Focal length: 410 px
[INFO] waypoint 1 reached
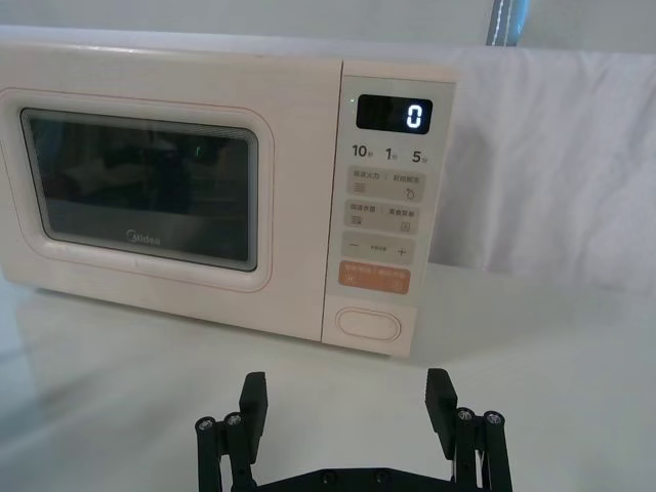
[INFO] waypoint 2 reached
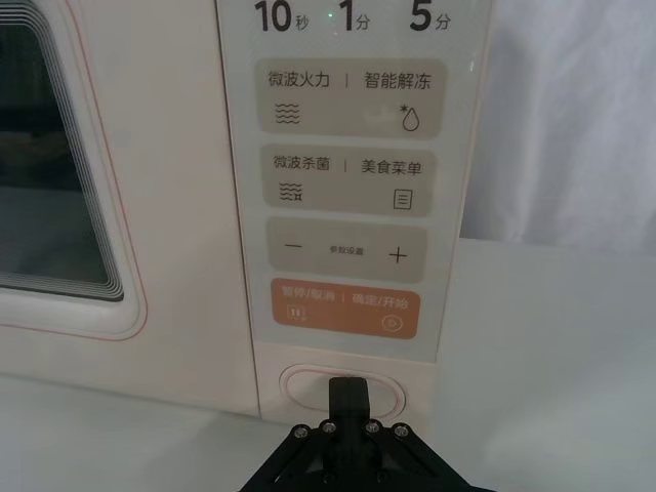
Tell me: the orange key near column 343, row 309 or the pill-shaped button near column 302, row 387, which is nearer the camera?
The nearer one is the orange key.
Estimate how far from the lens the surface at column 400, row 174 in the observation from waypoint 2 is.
The camera is 13cm from the surface at column 400, row 174 in the observation from waypoint 2.
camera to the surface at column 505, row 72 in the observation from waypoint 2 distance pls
41cm from the camera.
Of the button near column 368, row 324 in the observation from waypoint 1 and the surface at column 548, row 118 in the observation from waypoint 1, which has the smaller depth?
It's the button near column 368, row 324 in the observation from waypoint 1.
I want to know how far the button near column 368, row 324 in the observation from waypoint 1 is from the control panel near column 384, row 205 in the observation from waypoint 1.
About 11cm apart.
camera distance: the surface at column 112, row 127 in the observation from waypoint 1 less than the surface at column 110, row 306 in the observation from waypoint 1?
yes
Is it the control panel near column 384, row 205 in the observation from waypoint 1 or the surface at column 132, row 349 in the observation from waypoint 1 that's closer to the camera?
The control panel near column 384, row 205 in the observation from waypoint 1 sits closer.
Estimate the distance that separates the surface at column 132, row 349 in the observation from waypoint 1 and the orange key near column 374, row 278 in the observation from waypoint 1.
My estimate is 23cm.
